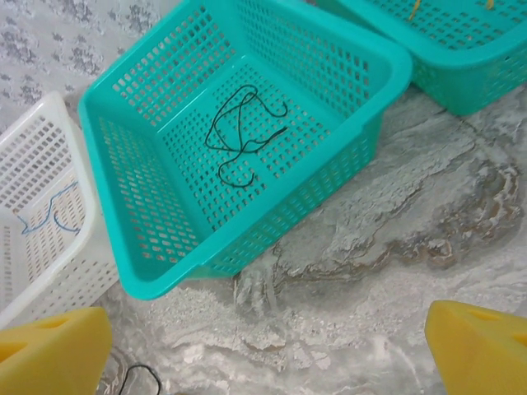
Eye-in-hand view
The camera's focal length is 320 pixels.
Query: Tell me the along-axis distance from the gripper's tips to the teal basket at (179, 224).
[A] 22.9 cm [B] 11.6 cm [C] 45.1 cm
Result: A
Query: Looking at the image, how far left or right of the fingertips is the teal basket at (179, 224)?
[A] left 9.0 cm [B] right 9.0 cm
Result: A
Query: What forward distance along the gripper's pointing direction separates the fingertips from the white basket at (58, 265)?
[A] 16.0 cm [B] 31.6 cm [C] 62.6 cm
Result: A
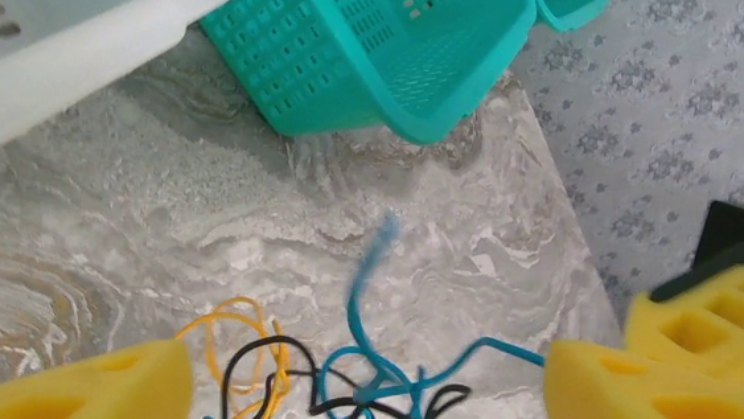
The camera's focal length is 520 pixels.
Query: Tell me the along-axis distance from the gripper's tips to the teal basket at (383, 8).
[A] 157.4 cm [B] 38.8 cm [C] 78.1 cm
Result: B
Query: Looking at the image, how far left or right of the fingertips is the teal basket at (383, 8)?
Result: right 1.5 cm
